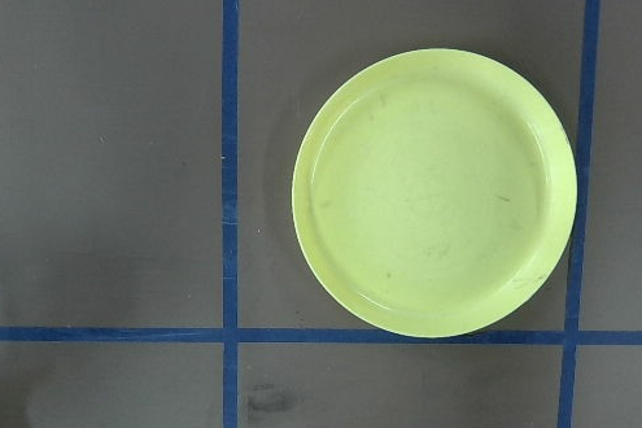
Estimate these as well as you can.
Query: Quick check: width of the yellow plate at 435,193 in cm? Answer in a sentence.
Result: The true width of the yellow plate at 435,193 is 18.7 centimeters.
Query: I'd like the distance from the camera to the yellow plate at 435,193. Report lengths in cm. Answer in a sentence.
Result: Relative to the camera, the yellow plate at 435,193 sits at a depth of 40.3 centimeters.
